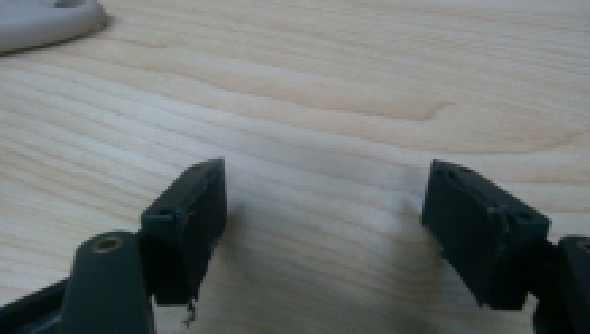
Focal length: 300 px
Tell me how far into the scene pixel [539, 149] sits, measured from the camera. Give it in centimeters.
11.9 cm
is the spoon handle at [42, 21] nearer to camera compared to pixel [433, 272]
No
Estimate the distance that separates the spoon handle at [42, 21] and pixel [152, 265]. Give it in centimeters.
14.8 cm
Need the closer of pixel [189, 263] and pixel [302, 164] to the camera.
Pixel [189, 263]
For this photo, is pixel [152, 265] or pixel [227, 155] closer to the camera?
Pixel [152, 265]
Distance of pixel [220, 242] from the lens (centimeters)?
10.2 cm
